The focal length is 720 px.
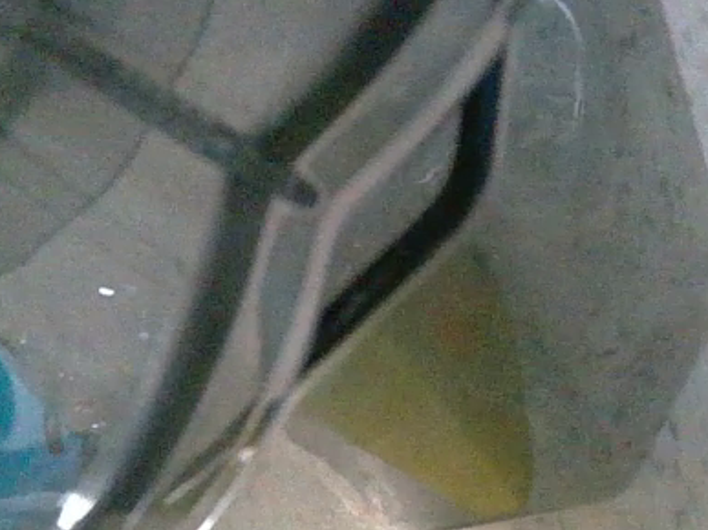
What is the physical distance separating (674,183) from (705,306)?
23 mm

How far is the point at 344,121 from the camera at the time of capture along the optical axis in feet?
0.515

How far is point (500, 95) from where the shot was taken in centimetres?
14.4

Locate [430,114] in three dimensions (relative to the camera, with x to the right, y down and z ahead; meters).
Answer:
(0.016, -0.031, 0.150)

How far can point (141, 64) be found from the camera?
0.187m

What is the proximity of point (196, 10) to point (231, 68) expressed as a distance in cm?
2.1

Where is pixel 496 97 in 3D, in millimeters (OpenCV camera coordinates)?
(29, -33, 144)

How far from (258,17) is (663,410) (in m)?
0.125

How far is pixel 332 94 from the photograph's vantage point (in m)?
0.160

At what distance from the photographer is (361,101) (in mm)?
156

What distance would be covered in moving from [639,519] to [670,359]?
27 millimetres

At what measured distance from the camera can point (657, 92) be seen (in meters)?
0.129

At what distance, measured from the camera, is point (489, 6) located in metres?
0.147

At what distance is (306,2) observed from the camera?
16.8 cm

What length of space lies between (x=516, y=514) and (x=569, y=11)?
9.5 cm

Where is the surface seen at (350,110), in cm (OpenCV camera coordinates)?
(-0.1, -3.3, 15.7)

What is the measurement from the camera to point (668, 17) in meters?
0.128
